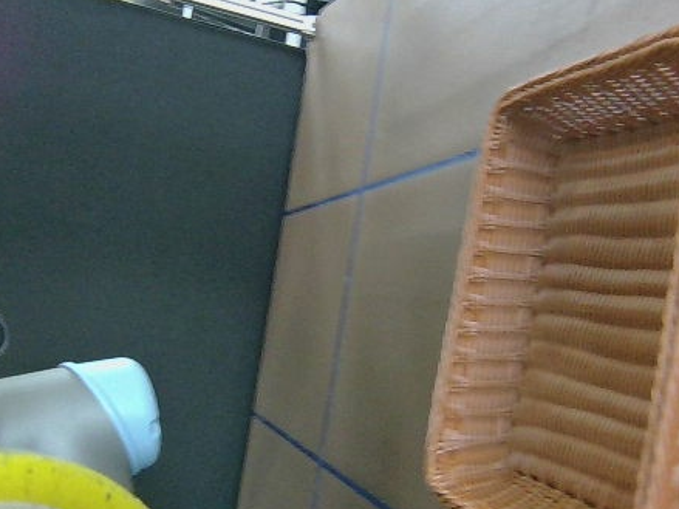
Which is nearer to us in this shot, the spot at pixel (x=546, y=16) or the spot at pixel (x=105, y=333)?
spot at pixel (x=546, y=16)

The spot at pixel (x=325, y=167) — depth? Report lengths in metres. Number only.
1.24

What distance is the spot at pixel (x=565, y=6) from the camera at? Report lengths in metres. Number only.
0.66

distance the spot at pixel (x=546, y=16) and the spot at pixel (x=101, y=222)
Report lengths in metres. Number only.
0.91

At what distance from the camera does the spot at pixel (x=277, y=317) appear? Report lengths in metres. Number only.
1.36

Give the depth of the spot at pixel (x=101, y=222) relative to the camera. Report lengths in metres. Number only.
1.31

How far do you reckon the spot at pixel (x=277, y=317) is from the spot at pixel (x=565, y=6)? Report lengths in metres. Number only.
0.84

